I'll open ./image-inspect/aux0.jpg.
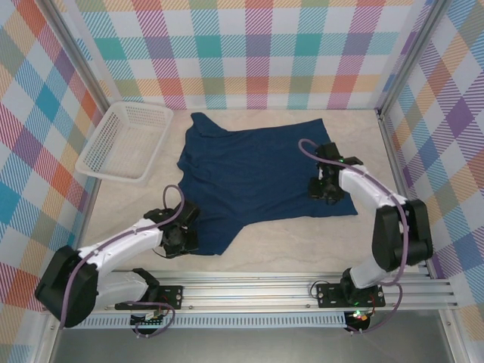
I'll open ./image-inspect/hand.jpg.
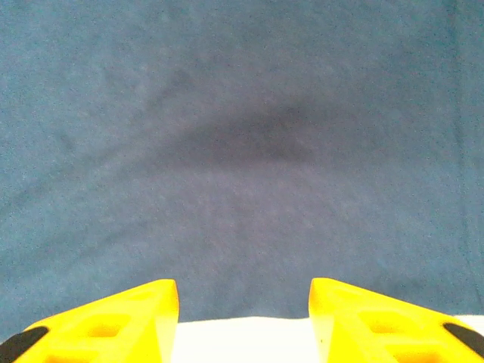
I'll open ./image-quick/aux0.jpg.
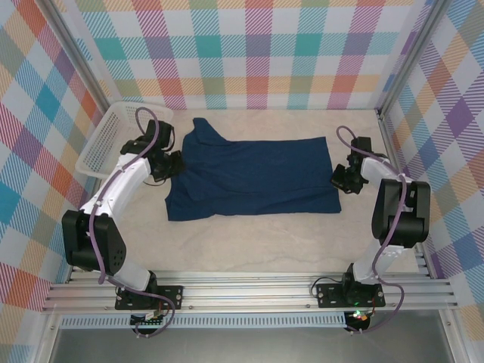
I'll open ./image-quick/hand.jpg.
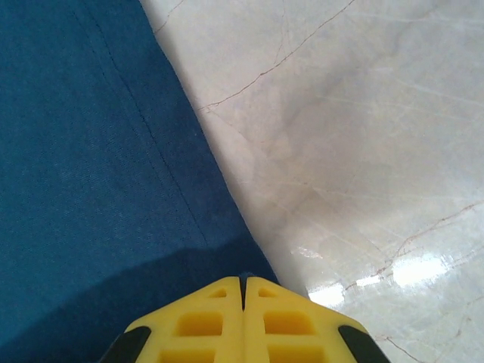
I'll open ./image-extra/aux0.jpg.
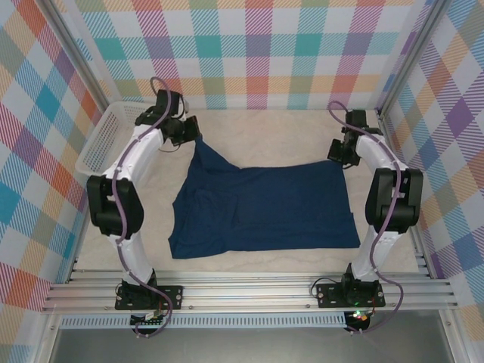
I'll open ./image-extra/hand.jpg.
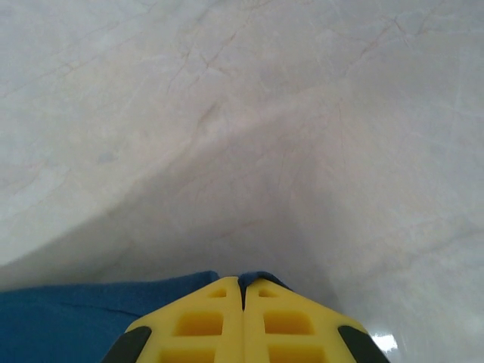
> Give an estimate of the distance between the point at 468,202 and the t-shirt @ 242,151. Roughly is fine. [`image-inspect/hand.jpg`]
approximately 114 millimeters
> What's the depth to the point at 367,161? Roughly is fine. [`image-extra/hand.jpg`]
approximately 156 millimeters
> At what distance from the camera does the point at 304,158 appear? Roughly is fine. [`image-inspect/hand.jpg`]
approximately 143 millimeters
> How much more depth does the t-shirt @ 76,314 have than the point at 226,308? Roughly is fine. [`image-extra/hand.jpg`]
approximately 119 millimeters
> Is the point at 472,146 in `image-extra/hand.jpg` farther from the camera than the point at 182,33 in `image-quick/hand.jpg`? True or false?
true
